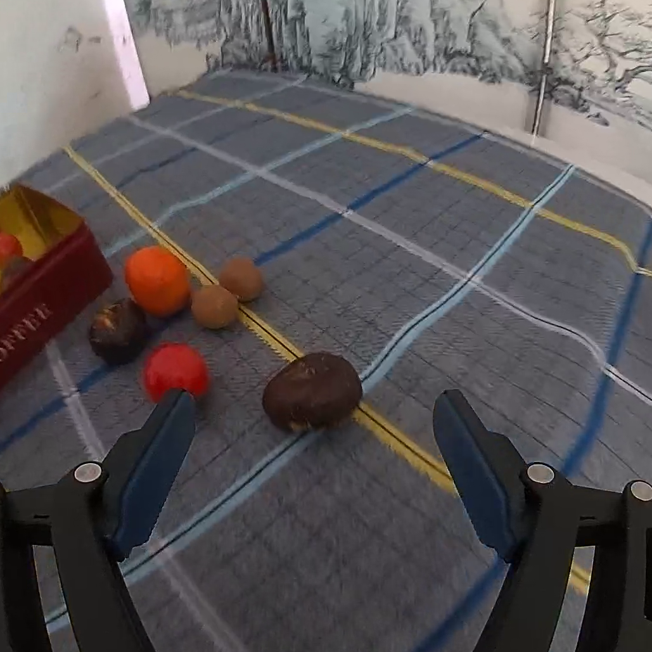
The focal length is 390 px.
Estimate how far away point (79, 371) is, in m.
0.193
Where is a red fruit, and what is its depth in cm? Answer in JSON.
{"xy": [175, 373], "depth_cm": 16.2}
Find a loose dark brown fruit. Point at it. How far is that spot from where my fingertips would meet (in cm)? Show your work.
Where the fingertips would meet: pixel (315, 396), depth ≈ 12.9 cm
Loose dark brown fruit: pixel (312, 390), depth ≈ 14.8 cm
Ahead = object depth − fingertip depth = 14.8 − 12.9 = 1.9 cm
Right of the fingertips ≈ -0.1 cm
Down from the fingertips ≈ 0.3 cm
Distance = √(ahead² + right² + down²) = √(1.9² + (-0.1)² + 0.3²) = 1.9 cm
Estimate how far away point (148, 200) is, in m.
0.319
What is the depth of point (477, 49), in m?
0.457
